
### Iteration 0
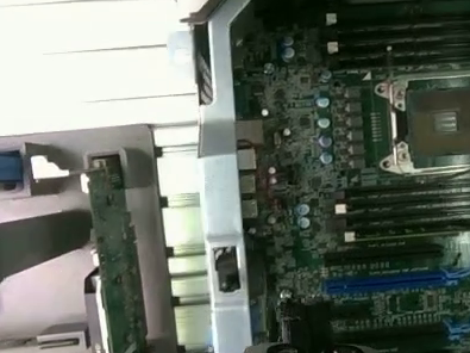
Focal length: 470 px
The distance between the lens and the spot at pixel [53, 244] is 32.6cm.
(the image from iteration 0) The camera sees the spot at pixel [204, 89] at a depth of 21.9cm.

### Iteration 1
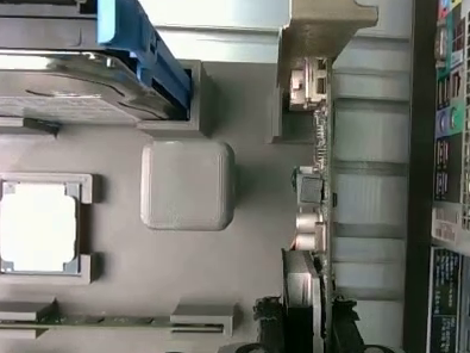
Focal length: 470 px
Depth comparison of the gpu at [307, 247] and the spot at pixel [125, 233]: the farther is the spot at pixel [125, 233].
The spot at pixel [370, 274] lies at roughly 28.6cm from the camera.
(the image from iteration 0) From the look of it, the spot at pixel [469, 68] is 33.6cm from the camera.

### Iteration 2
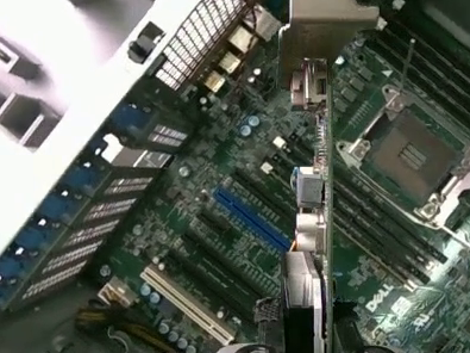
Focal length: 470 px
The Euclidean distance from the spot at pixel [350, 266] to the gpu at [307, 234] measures 21.6cm.

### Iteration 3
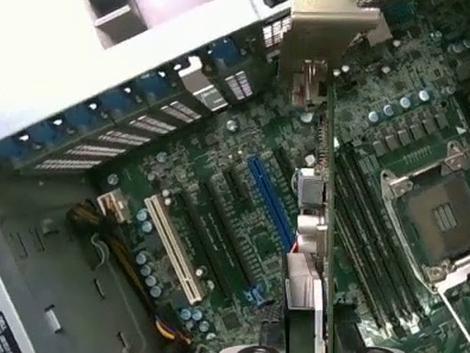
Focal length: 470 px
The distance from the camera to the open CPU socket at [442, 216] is 34.3cm.
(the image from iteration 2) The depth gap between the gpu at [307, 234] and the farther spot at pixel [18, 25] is 24.2cm.
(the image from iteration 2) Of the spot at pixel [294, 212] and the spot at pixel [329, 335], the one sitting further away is the spot at pixel [294, 212].
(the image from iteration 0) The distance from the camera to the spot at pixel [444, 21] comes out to 33.6cm.
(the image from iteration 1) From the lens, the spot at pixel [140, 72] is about 16.2cm away.
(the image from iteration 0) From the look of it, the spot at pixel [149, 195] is 37.2cm from the camera.
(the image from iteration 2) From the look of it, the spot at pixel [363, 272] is 35.5cm from the camera.
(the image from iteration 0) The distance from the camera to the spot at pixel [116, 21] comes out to 37.7cm.
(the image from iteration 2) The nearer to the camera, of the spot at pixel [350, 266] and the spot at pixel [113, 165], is the spot at pixel [113, 165].
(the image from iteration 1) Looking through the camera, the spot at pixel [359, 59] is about 28.9cm away.
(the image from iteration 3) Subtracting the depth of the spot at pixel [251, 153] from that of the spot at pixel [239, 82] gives -6.7cm.
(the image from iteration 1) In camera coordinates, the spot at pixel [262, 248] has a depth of 28.7cm.
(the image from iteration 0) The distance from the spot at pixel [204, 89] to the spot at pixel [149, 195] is 17.1cm.
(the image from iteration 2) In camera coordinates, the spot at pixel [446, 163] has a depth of 34.5cm.
